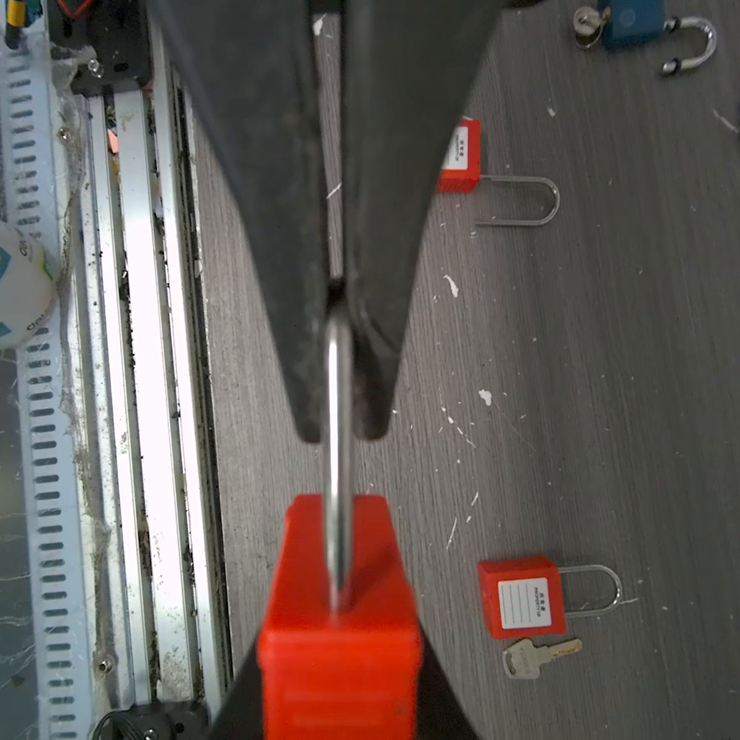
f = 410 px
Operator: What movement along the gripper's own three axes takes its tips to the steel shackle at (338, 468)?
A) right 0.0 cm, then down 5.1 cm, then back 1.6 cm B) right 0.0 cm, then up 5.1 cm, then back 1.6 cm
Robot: B
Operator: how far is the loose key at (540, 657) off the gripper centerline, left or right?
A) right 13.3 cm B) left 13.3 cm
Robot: A
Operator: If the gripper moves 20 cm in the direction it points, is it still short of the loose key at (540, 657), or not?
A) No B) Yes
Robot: A
